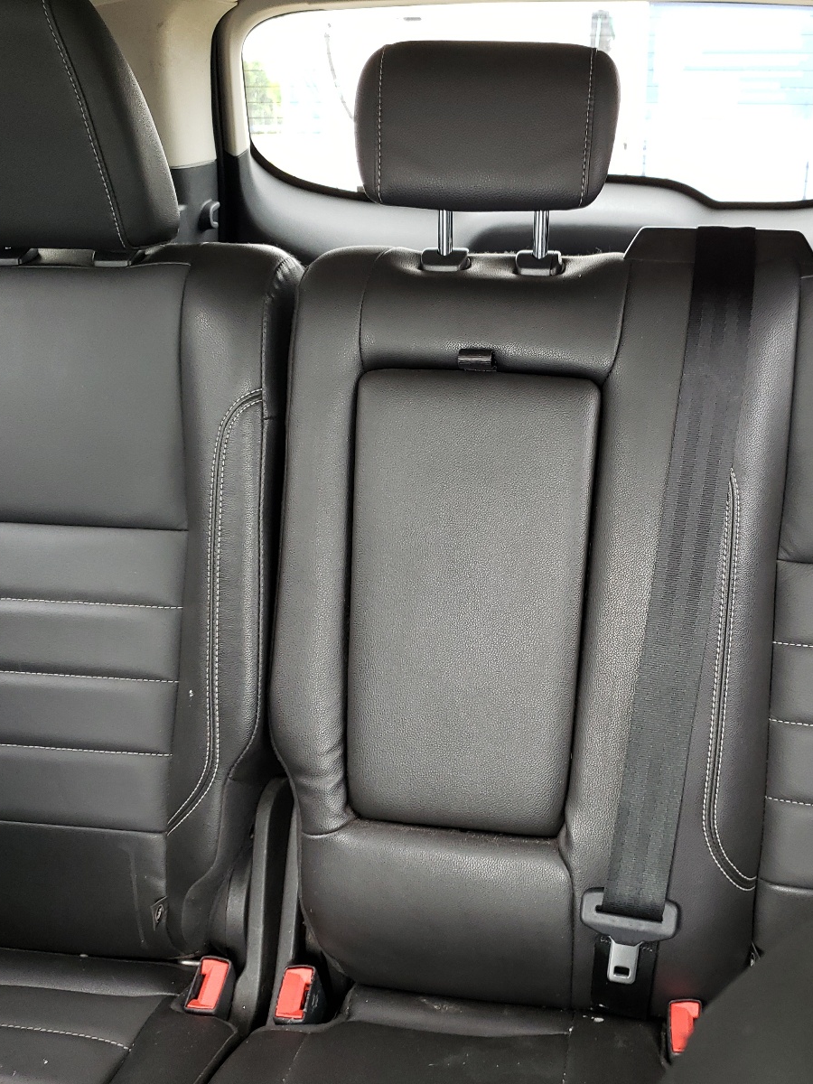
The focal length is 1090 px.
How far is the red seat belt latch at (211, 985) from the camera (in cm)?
88.3
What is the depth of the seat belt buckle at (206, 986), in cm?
88.3
